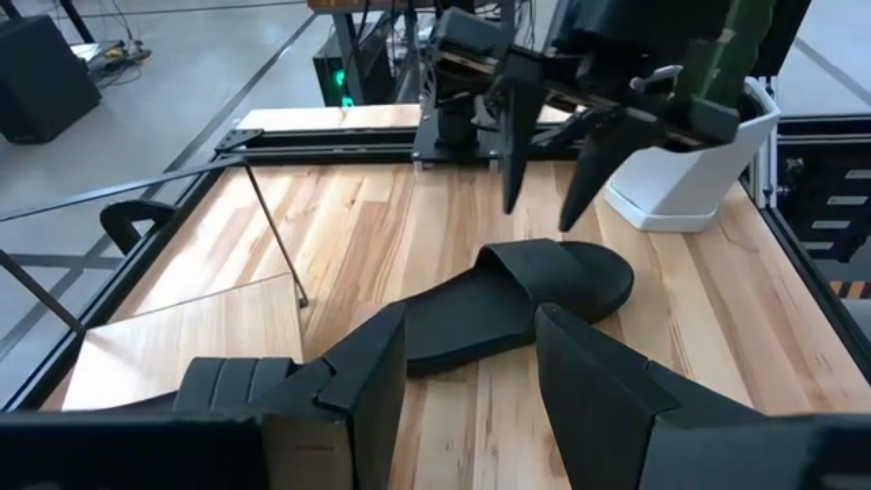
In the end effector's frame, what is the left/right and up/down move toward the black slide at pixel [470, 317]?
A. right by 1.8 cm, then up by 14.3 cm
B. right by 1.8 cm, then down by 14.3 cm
B
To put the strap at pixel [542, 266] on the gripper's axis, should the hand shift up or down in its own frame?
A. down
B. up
A
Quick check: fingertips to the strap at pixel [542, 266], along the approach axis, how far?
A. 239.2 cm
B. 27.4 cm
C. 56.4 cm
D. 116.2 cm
B
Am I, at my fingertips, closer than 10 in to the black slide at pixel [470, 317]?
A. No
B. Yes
A
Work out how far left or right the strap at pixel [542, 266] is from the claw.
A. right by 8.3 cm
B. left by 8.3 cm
A
